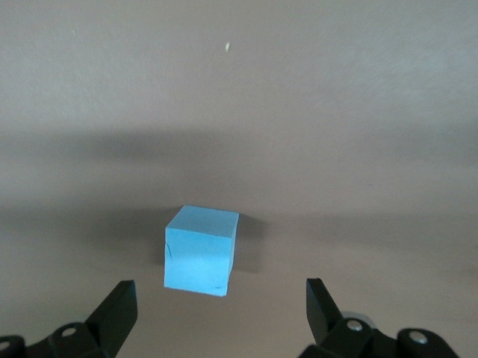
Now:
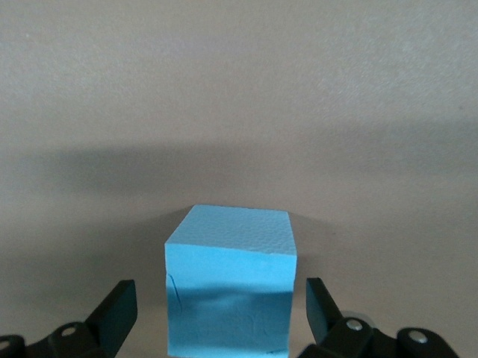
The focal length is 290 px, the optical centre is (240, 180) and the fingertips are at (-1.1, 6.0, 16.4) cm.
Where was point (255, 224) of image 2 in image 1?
[216, 219]
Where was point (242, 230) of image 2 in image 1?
[207, 223]
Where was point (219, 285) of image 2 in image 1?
[192, 252]
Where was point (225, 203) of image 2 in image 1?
[203, 205]
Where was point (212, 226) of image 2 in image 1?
[192, 219]
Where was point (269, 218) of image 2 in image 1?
[226, 216]
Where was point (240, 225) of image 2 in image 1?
[208, 220]
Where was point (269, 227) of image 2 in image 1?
[224, 222]
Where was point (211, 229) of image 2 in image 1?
[192, 221]
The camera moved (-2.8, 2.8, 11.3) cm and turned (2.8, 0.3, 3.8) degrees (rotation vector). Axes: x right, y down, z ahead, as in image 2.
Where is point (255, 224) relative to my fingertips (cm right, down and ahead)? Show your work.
Match in image 1: (216, 219)
Lens distortion: small
Corrected for the turn = (216, 219) rotated by (-2.8, -0.3, -3.8) degrees = (217, 235)
Parallax in x = 217 - 255 = -38 px
Pixels from centre = 217 - 240 = -23 px
Depth = (focal length · move right - pixels from centre · move ahead) / parallax = (290 · (-2.8) - (-23) · 11.3) / (-38) = (-812 - (-259.9)) / (-38) = -552.1 / (-38) = 14.5 cm
Right of the camera = (x - centre x) · depth / focal length = (255 - 240) · 14.5 / 290 = 0.8 cm
Down from the camera = (y - centre y) · depth / focal length = (224 - 180) · 14.5 / 290 = 2.2 cm
Offset = (right, down, depth) - fingertips = (0.8, 2.2, 14.5) - (-1.1, 6.0, 16.4) = (1.9, -3.8, -1.9) cm
Between the fingers? no
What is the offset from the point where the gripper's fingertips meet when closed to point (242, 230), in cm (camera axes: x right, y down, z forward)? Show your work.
Match in image 1: (207, 223)
Lens distortion: small
Corrected for the turn = (207, 223) rotated by (-2.8, -0.3, -3.8) degrees = (209, 240)
Parallax in x = 209 - 242 = -33 px
Pixels from centre = 209 - 240 = -31 px
Depth = (focal length · move right - pixels from centre · move ahead) / parallax = (290 · (-2.8) - (-31) · 11.3) / (-33) = (-812 - (-350.3)) / (-33) = -461.7 / (-33) = 14.0 cm
Right of the camera = (x - centre x) · depth / focal length = (242 - 240) · 14.0 / 290 = 0.1 cm
Down from the camera = (y - centre y) · depth / focal length = (230 - 180) · 14.0 / 290 = 2.4 cm
Offset = (right, down, depth) - fingertips = (0.1, 2.4, 14.0) - (-1.1, 6.0, 16.4) = (1.2, -3.6, -2.4) cm
Between the fingers? no
